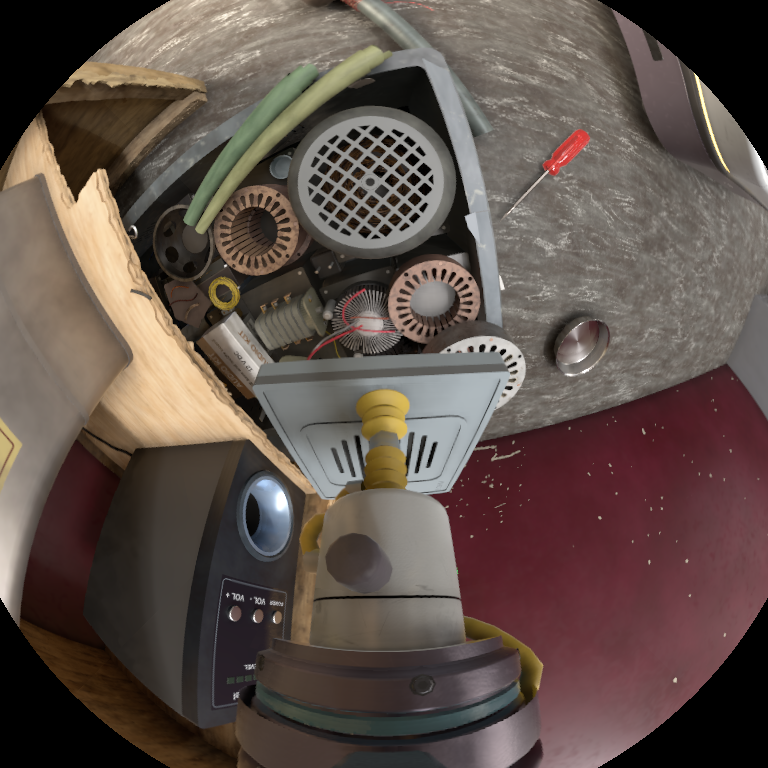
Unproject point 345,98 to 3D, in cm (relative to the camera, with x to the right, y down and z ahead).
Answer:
(-3.8, -28.1, 14.9)

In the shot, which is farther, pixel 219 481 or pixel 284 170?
pixel 284 170

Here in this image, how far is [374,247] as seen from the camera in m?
0.219

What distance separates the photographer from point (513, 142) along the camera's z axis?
237 mm

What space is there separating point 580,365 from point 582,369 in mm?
11

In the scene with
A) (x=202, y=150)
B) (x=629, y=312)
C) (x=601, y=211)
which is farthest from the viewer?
(x=629, y=312)

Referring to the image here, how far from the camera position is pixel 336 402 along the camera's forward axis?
12.0 cm

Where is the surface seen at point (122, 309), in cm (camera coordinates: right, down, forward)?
(-21.6, -6.2, 13.6)

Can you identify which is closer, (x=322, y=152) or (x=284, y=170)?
(x=322, y=152)

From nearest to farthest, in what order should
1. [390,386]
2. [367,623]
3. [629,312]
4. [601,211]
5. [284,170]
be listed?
1. [367,623]
2. [390,386]
3. [284,170]
4. [601,211]
5. [629,312]

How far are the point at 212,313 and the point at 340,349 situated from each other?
210mm

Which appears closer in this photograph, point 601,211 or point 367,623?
point 367,623

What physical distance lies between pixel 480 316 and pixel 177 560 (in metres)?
0.423

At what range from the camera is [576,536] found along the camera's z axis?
442 millimetres

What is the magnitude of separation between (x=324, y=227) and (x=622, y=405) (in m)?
0.976

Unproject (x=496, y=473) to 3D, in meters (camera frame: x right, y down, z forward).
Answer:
(0.300, 0.239, 0.636)

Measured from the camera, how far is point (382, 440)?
101 millimetres

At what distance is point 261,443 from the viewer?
25.3 cm

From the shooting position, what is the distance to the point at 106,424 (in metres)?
0.252

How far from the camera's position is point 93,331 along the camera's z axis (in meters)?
0.122

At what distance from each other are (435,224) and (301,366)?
0.615 feet

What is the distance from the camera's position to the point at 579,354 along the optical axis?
48.9cm

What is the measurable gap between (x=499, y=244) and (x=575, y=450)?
1.964ft
